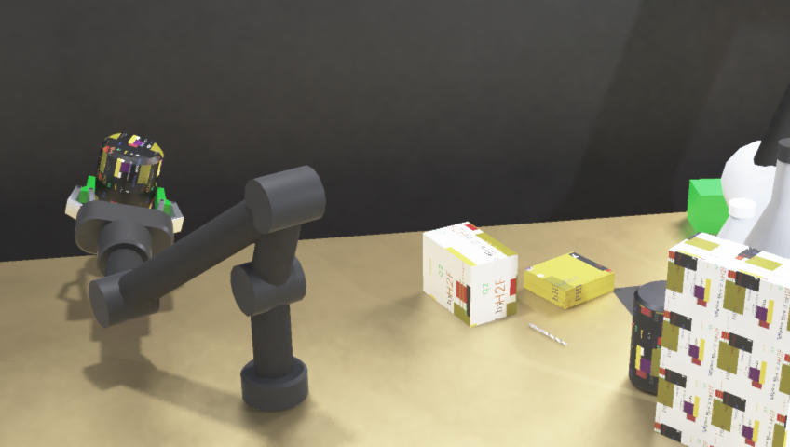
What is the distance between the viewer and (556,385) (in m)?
1.392

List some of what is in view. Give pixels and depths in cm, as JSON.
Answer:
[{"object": "jar", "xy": [128, 170], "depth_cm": 157.5}]

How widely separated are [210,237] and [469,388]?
1.125ft

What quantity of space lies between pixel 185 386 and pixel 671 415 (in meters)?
0.540

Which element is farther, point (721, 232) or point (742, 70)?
point (742, 70)

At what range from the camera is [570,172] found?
199.5cm

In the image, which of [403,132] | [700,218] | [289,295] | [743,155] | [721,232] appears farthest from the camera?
[403,132]

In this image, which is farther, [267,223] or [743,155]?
[743,155]

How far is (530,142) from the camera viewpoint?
1965 mm

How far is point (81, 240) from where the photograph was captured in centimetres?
149.8

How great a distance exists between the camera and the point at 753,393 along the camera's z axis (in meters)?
1.199

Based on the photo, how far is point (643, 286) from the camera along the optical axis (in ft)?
4.494

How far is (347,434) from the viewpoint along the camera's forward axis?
1.308m

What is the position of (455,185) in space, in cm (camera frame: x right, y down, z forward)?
(9.7, -6.1, 197.7)

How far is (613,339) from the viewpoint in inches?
58.45

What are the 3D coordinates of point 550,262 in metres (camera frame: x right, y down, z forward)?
(0.204, 0.051, 1.619)

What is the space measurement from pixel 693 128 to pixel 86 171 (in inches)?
38.03

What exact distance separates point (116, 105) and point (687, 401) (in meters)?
0.995
